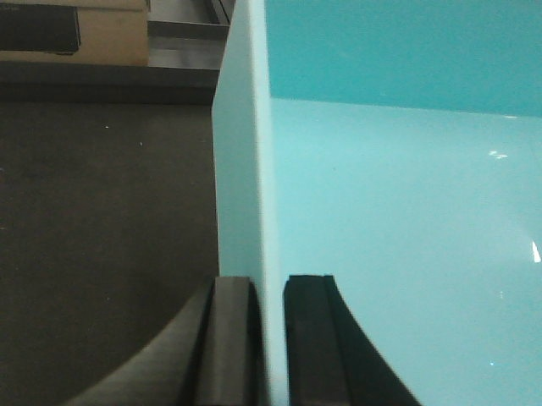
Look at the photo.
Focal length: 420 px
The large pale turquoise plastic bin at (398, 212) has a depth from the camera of 8.9 in.
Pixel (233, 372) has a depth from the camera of 3.1 in.
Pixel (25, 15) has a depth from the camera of 25.8 in.
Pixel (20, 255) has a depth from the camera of 21.7 in.
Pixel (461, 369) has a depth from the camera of 8.4 in.
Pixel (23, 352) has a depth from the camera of 18.1 in.
